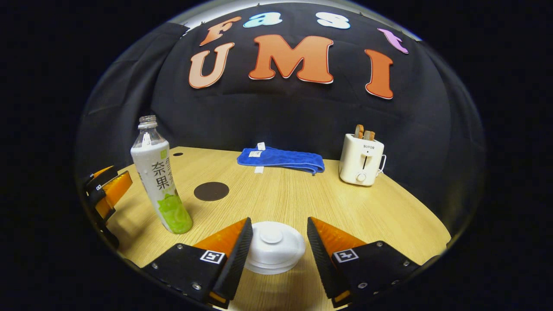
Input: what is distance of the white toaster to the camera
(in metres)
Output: 0.382 m
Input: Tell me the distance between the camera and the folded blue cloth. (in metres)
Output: 0.589 m
